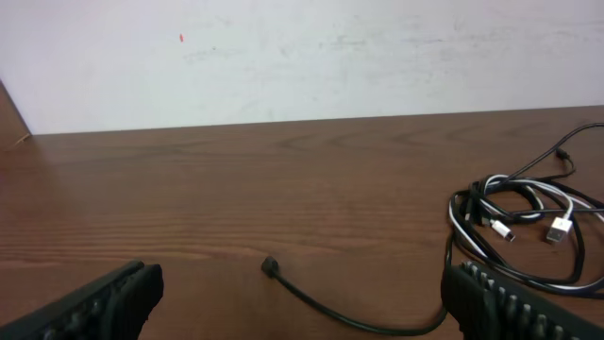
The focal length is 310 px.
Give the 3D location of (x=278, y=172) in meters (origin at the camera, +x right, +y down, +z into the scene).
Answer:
(-0.038, 0.003, 0.456)

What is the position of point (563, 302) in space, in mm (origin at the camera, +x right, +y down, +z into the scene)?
(219, 112, 257)

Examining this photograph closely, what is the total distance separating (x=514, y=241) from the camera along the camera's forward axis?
319 mm

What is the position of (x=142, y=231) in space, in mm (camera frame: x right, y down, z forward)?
(-189, 72, 357)

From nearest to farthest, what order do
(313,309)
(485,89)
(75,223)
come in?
(313,309) < (75,223) < (485,89)

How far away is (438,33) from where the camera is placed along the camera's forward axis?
21.19 inches

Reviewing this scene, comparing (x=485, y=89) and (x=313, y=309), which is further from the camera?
(x=485, y=89)

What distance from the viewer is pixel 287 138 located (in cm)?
55.2

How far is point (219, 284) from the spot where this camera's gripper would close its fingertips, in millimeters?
223

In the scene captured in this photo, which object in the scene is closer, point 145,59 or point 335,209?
point 335,209

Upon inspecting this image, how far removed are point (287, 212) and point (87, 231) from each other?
0.785ft

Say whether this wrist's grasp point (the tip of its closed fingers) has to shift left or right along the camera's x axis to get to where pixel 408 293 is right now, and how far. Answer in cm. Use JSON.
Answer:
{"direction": "right", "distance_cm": 9.4}

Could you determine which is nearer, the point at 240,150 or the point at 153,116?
the point at 240,150

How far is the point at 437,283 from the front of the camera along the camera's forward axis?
10.98 inches

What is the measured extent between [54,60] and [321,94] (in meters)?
0.488

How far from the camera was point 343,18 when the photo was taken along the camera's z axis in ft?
1.709

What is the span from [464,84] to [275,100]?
36.8cm

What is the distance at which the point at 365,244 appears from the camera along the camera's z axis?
32.5 cm

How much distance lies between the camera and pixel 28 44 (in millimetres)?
531

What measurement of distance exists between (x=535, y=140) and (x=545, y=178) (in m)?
0.153

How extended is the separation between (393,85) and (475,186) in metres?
0.283

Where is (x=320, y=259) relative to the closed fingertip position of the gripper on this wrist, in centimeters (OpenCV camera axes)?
(1.7, 5.6, 21.5)

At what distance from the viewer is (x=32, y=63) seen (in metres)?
0.547

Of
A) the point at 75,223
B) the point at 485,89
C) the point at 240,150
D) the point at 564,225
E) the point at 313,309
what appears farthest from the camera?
the point at 485,89

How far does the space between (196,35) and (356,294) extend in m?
0.489

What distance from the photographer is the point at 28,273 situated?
0.311 metres

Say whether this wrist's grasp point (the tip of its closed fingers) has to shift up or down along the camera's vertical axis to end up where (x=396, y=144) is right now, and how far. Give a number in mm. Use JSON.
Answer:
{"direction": "up", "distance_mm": 76}
